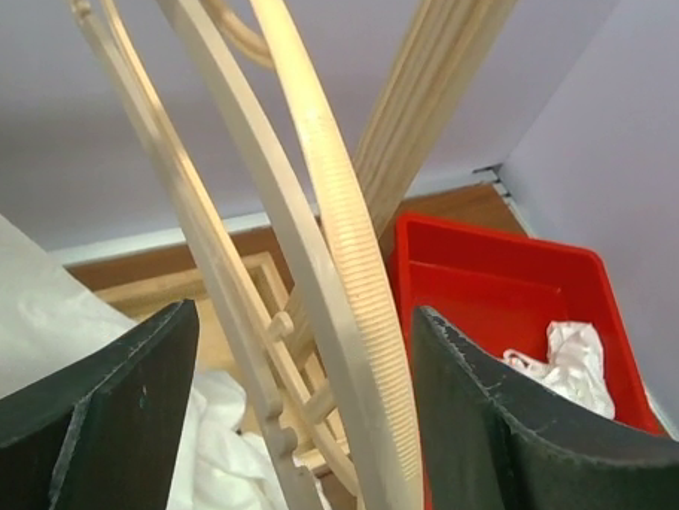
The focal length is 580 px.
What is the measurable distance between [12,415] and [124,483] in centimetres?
2.5

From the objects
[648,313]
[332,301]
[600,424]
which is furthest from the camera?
[648,313]

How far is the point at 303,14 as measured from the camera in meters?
0.547

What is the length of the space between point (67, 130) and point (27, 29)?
0.383 ft

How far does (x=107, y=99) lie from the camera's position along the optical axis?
0.534 metres

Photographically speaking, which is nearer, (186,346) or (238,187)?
(186,346)

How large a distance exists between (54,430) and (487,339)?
0.702 meters

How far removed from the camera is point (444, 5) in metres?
0.285

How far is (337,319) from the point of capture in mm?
161

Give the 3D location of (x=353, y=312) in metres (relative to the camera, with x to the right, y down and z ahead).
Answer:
(0.004, 0.016, 0.163)

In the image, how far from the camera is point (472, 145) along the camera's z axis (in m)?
0.878

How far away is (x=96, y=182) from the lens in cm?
61.7

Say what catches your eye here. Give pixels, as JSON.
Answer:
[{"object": "hanger", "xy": [295, 200]}]

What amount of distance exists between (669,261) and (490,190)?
0.893 ft

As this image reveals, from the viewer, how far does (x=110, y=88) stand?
20.71 inches

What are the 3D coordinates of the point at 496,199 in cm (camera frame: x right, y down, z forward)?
(24.5, -8.8, 90.7)

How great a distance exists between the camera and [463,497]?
93mm

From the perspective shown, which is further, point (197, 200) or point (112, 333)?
point (112, 333)
